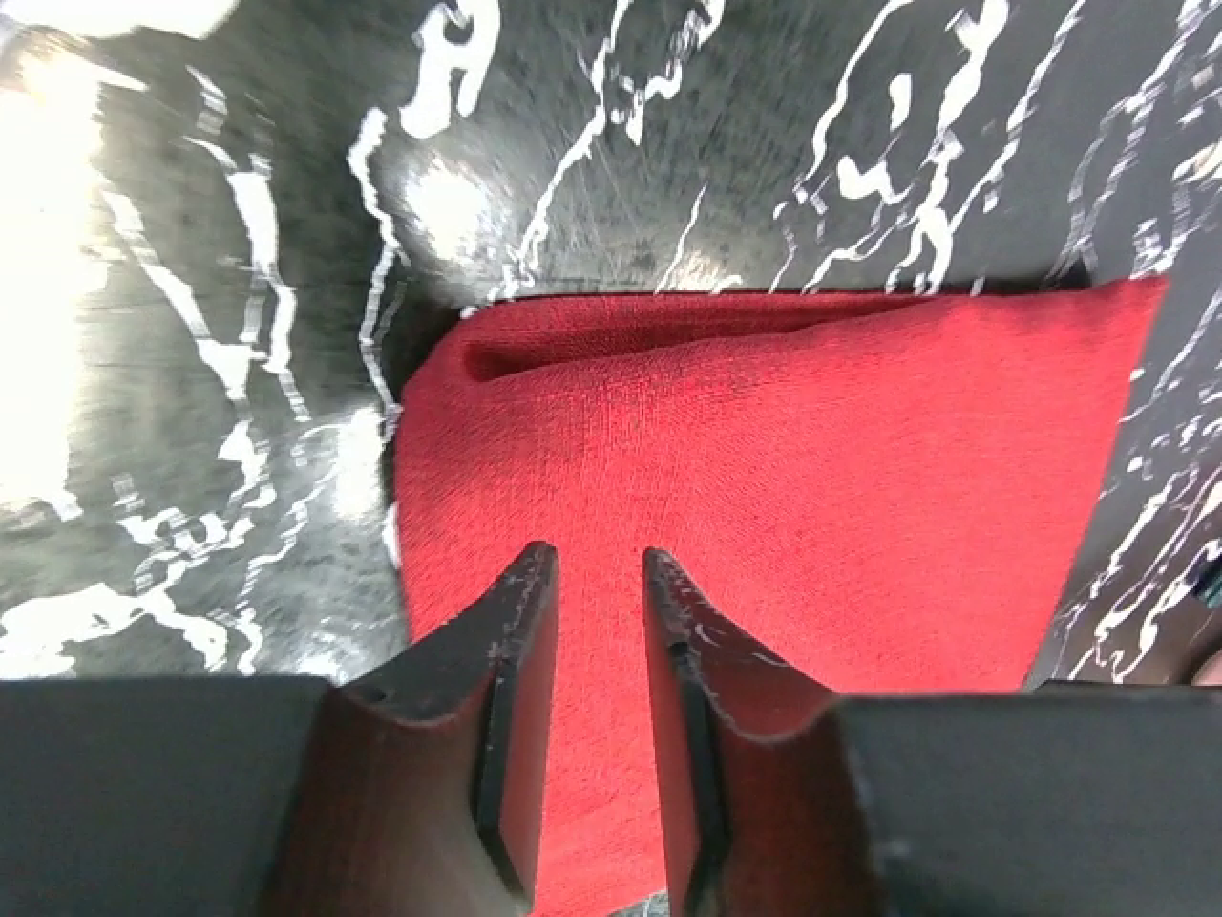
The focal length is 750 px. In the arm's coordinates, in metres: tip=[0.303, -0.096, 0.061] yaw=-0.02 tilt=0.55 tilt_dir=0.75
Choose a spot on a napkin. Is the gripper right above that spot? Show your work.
Napkin: at (821, 480)
Going straight down, the gripper lands at: (537, 468)
Offset right in the image ≈ 0.090 m
Offset up in the image ≈ -0.023 m
Image right, in the arm's axes = (cos(yaw), sin(yaw)) = (cos(-0.02), sin(-0.02)) = (1.000, -0.020)
Image up, in the arm's axes = (-sin(yaw), cos(yaw)) = (0.020, 1.000)
Move = offset right * image right + offset up * image up = 0.090 * (1.000, -0.020) + (-0.023) * (0.020, 1.000) = (0.090, -0.025) m
Goal = tip + move = (0.303, -0.096) + (0.090, -0.025) = (0.393, -0.121) m
Distance to move = sqrt(0.090^2 + (-0.025)^2) = 0.093 m
Lined up (within 0.02 m)? 0.093 >= 0.02, so no
